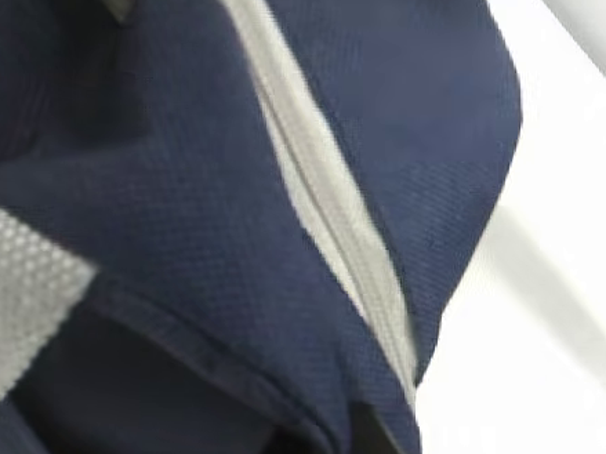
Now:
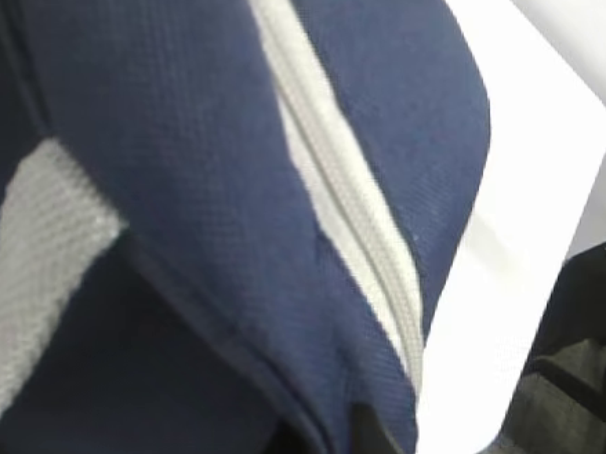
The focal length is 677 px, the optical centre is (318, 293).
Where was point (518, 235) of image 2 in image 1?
out of view
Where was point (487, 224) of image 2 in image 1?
[582, 312]
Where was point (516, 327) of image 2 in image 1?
out of view
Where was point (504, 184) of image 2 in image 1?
[600, 271]
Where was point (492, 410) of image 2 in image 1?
out of view
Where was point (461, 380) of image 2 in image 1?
out of view
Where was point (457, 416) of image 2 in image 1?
out of view
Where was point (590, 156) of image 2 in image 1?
out of view
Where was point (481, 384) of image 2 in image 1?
out of view
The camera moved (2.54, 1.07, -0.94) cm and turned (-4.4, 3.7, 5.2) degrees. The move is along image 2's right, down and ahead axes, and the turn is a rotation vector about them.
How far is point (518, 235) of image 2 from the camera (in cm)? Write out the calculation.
Match in image 1: out of view, so can't triangulate
Depth ≈ 46.4 cm
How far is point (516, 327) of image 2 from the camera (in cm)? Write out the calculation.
Match in image 1: out of view, so can't triangulate
Depth ≈ 43.2 cm
